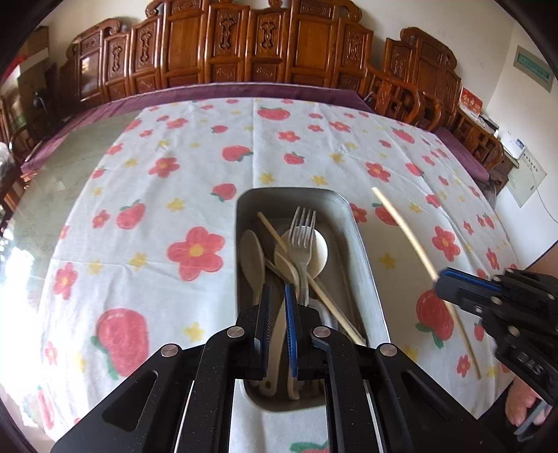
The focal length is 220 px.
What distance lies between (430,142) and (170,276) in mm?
781

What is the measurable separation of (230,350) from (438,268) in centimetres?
31.6

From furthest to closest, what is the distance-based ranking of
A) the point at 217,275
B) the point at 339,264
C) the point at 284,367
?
the point at 339,264 > the point at 217,275 > the point at 284,367

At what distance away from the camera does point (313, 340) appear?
75mm

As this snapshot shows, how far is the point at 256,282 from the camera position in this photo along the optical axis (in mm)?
210

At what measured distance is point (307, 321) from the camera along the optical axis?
0.089 meters

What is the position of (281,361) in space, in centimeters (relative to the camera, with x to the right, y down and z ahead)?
(0.2, 10.9, 16.5)

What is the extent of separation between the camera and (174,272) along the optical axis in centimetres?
21.5

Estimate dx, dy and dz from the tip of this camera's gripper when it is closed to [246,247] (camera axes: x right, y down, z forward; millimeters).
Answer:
(-33, -24, 87)

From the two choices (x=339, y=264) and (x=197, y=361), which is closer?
(x=197, y=361)

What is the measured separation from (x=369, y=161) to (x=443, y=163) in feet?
1.018

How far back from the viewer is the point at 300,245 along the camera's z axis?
219mm

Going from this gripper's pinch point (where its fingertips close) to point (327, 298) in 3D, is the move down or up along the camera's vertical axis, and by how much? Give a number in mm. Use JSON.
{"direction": "down", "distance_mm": 23}

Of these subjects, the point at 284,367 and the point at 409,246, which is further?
the point at 409,246

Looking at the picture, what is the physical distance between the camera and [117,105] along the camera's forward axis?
75.6 cm

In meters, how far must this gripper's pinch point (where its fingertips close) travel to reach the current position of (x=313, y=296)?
0.081

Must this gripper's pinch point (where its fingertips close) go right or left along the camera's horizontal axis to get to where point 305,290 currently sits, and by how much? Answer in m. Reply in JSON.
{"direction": "right", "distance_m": 0.025}

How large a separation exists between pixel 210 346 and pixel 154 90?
1.379 metres

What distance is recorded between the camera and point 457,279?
10.3 centimetres

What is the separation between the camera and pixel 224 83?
2.870 feet

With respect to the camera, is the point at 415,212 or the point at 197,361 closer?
the point at 197,361

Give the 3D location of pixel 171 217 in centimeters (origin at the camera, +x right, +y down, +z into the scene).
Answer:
(-14.1, -2.5, 25.5)

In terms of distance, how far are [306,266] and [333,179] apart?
0.182 m

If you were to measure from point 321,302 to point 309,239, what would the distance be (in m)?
0.065

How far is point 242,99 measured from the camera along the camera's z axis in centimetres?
49.3

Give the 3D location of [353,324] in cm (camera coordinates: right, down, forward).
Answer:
(7.8, 9.2, 20.3)

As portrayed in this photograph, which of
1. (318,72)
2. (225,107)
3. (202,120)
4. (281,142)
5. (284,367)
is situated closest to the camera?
(284,367)
